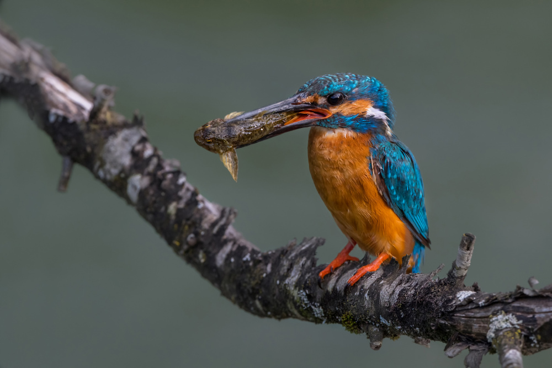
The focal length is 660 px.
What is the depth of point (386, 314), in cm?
30.2
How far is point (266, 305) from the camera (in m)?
0.372
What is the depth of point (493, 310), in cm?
25.5
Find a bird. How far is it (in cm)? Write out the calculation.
Pixel: (359, 169)
Edge pixels: (318, 78), (409, 271)
Span in the image = sqrt((409 - 318)^2 + (271 - 78)^2) = 213 px
Real span ≈ 11.7 cm
Depth = focal length * real span / span in the image = 660 * 11.7 / 213 = 36.3 cm
